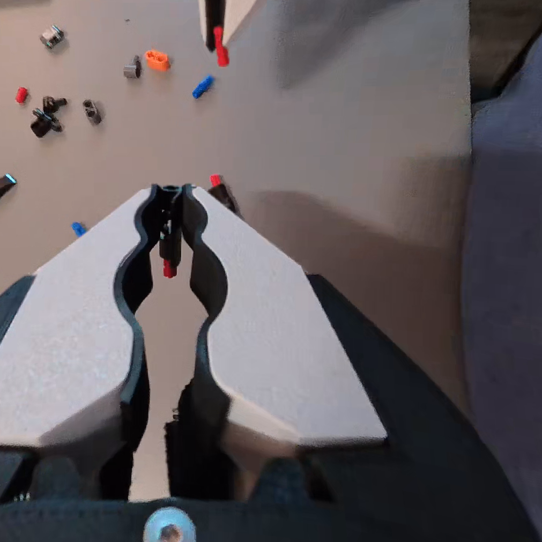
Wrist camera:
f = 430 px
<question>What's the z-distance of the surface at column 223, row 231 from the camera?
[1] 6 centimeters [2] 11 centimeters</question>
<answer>2</answer>
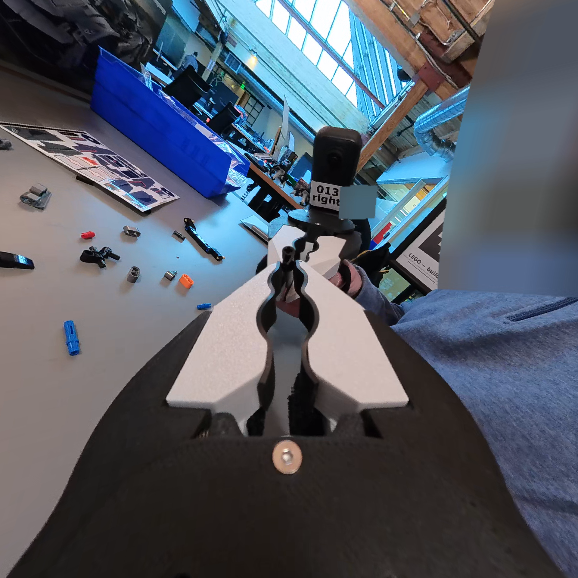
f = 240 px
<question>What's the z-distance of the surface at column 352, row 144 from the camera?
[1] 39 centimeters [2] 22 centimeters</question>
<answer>2</answer>
